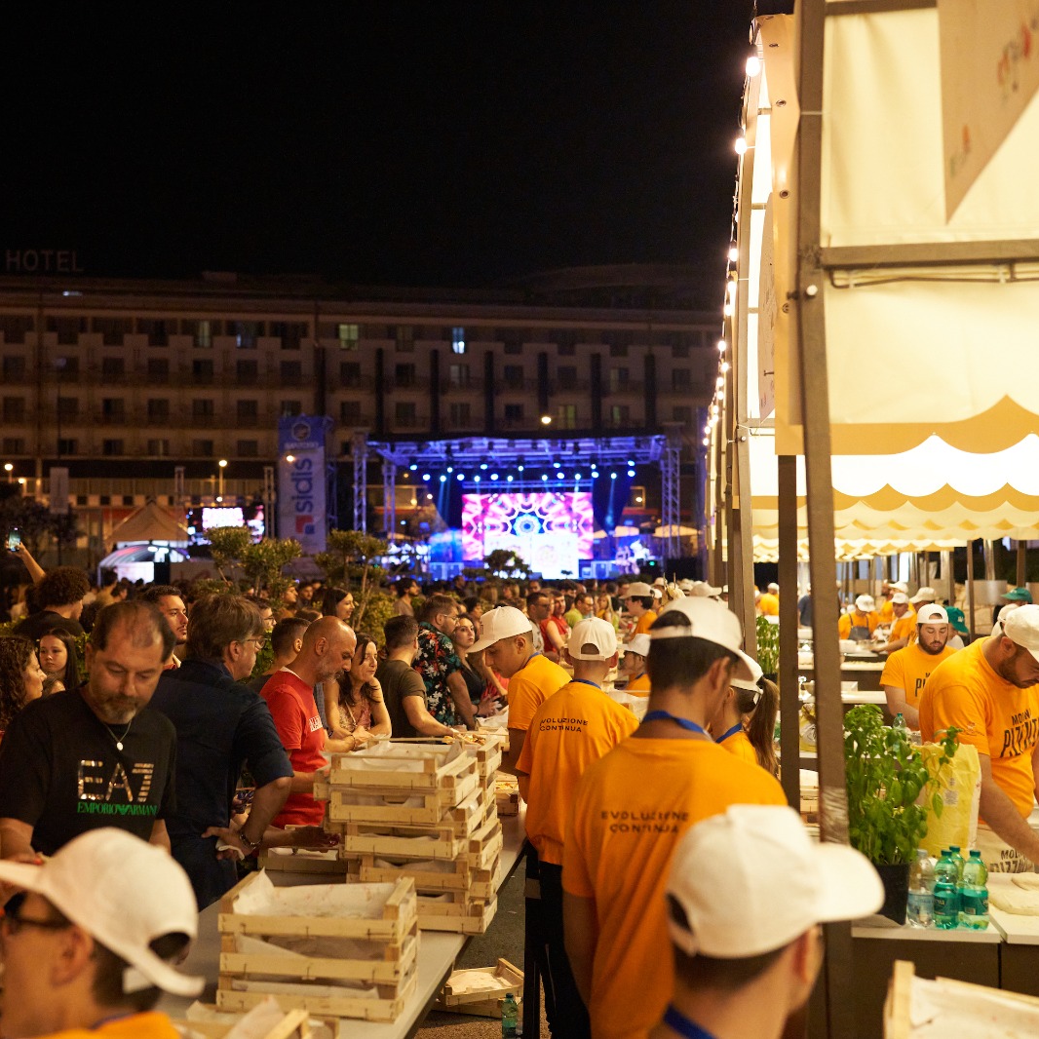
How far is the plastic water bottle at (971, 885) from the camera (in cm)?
364.3
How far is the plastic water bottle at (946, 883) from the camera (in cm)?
362.5
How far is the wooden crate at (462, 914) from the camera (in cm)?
403.1
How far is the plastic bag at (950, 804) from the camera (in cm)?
398.6
